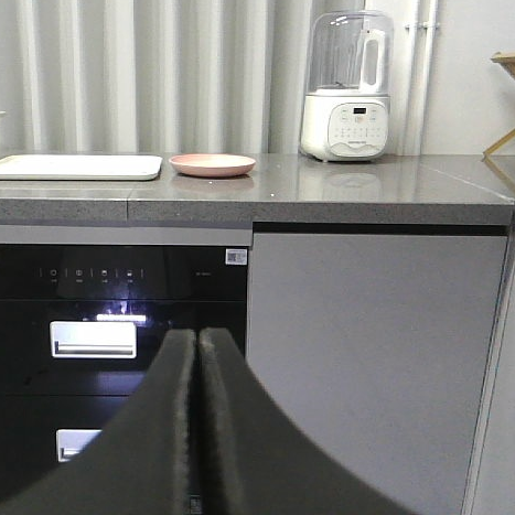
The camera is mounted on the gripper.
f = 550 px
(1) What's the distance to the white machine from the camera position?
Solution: 1.34 metres.
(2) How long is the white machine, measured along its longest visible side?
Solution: 0.36 metres.
